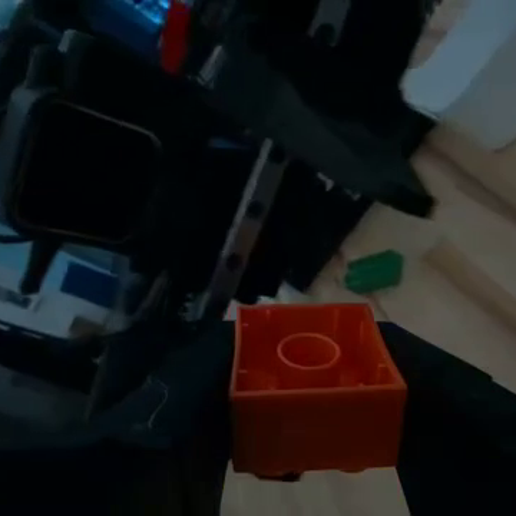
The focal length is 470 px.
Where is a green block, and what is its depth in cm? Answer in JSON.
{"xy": [376, 271], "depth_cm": 48.1}
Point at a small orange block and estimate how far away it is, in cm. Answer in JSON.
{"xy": [318, 386], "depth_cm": 8.6}
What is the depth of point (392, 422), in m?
0.084
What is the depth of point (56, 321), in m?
5.044
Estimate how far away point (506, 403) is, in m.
0.067
